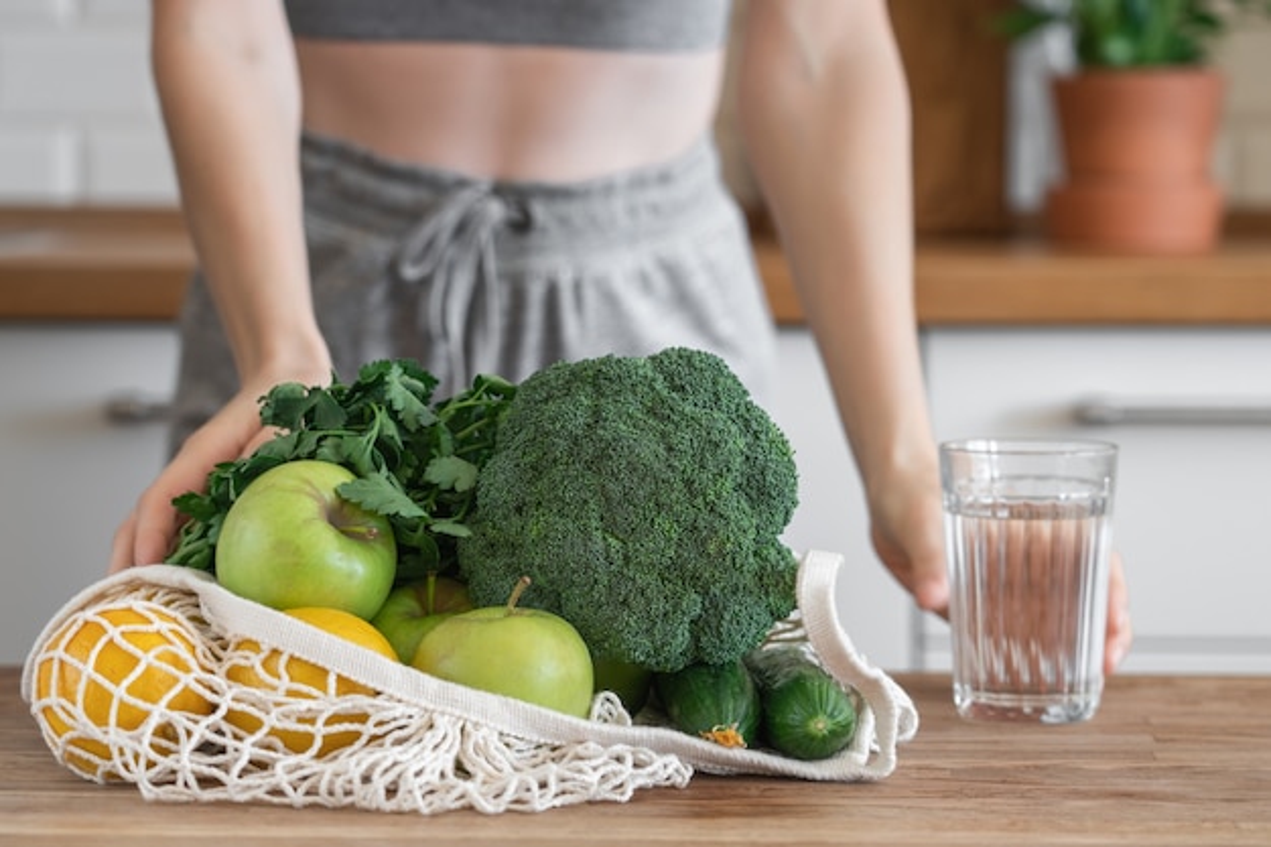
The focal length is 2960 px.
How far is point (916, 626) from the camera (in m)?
2.399
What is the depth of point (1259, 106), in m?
2.997
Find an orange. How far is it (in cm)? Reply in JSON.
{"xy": [116, 679], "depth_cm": 119.5}
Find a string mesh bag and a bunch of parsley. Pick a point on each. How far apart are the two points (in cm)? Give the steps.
String mesh bag: pixel (376, 711), depth ~ 118.3 cm
Bunch of parsley: pixel (378, 449), depth ~ 129.4 cm
Gap in the image plane ~ 10.4 cm
Depth gap = 129.4 - 118.3 = 11.1 cm
Distance = sqrt(gap in the image plane**2 + depth gap**2) = sqrt(10.4**2 + 11.1**2) = 15.2 cm
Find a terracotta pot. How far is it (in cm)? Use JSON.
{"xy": [1138, 161], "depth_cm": 267.3}
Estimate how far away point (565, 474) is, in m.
1.240
